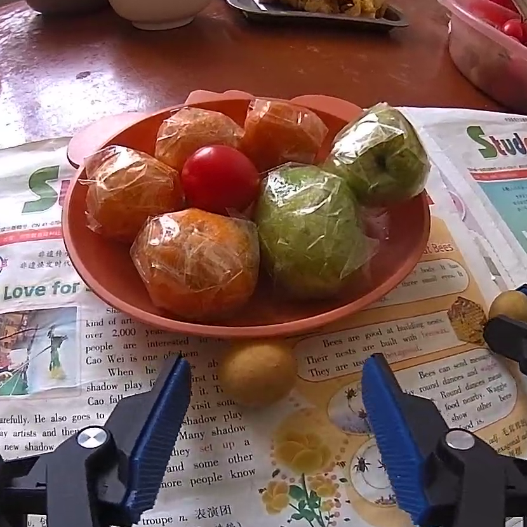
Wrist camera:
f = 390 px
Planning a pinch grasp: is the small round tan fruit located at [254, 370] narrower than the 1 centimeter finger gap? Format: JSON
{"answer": false}

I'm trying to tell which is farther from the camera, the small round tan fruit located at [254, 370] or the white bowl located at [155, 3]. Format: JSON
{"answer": "white bowl"}

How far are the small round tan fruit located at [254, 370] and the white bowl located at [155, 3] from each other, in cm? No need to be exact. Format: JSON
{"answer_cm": 32}

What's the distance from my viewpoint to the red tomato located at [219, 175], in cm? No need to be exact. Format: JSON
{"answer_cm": 14}

